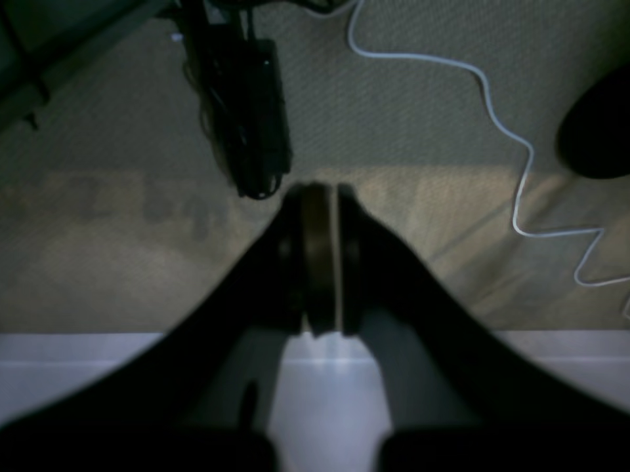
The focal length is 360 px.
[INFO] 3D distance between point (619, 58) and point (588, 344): 843mm
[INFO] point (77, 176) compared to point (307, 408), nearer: point (77, 176)
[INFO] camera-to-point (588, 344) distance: 1016mm
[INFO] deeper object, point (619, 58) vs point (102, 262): point (102, 262)
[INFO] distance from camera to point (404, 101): 578mm
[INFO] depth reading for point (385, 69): 545mm
